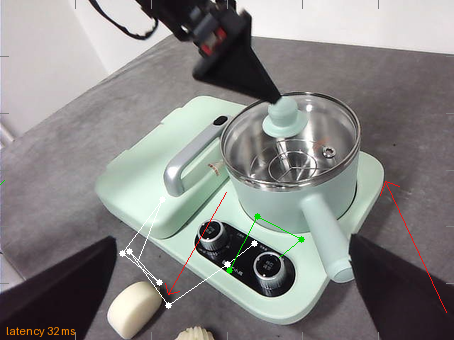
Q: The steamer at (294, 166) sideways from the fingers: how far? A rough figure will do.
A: 3 inches right.
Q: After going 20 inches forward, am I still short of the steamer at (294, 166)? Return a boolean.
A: False
